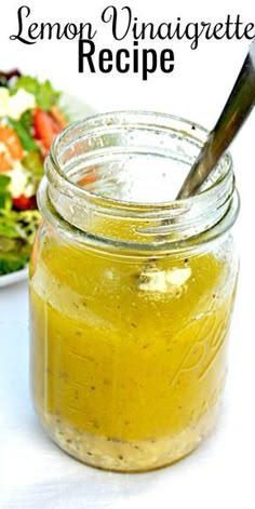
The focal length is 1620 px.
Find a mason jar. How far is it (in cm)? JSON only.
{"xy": [131, 293], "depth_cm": 59.8}
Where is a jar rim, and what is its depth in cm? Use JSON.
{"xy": [138, 210], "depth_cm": 57.7}
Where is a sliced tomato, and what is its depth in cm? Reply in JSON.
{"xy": [44, 128], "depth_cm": 85.9}
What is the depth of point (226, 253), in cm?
62.5
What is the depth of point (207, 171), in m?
0.60
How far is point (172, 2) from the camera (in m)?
0.96
